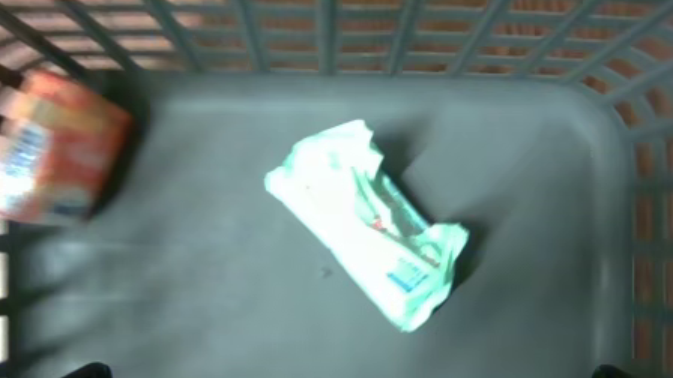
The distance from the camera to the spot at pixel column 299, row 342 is 29 cm.
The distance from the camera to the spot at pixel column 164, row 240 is 29 cm.
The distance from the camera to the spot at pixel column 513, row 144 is 30 cm.
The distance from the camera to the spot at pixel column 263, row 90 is 30 cm.
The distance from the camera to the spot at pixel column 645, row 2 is 20 cm.
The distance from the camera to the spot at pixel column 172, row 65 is 28 cm.
